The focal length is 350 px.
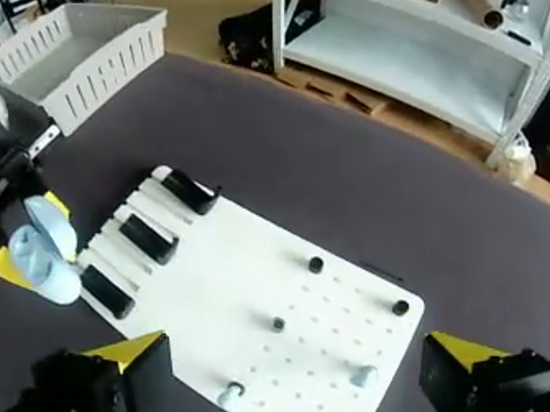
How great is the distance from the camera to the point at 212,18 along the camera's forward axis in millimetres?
2091

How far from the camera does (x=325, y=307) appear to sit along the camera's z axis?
0.891 feet

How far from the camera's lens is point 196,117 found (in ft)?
1.36

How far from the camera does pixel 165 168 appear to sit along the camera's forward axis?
0.36 metres

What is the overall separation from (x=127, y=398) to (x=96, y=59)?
448 millimetres

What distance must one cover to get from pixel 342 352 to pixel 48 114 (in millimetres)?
426

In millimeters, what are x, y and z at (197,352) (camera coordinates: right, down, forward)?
(-63, 114, 253)

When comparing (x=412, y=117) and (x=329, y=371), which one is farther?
(x=412, y=117)

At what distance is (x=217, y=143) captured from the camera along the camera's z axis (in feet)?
1.27

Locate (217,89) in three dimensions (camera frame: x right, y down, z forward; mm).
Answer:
(-79, -156, 446)

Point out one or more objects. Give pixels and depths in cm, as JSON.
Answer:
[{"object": "case", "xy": [51, 256], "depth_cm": 15.4}, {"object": "board", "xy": [278, 325], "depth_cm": 25.8}]

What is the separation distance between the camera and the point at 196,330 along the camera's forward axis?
0.26m

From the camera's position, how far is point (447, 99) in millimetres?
1339

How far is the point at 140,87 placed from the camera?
0.46 m

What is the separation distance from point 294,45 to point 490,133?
0.99 metres

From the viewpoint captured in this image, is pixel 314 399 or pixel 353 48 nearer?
pixel 314 399

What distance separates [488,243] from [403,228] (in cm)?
9.5

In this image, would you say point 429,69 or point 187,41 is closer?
point 429,69
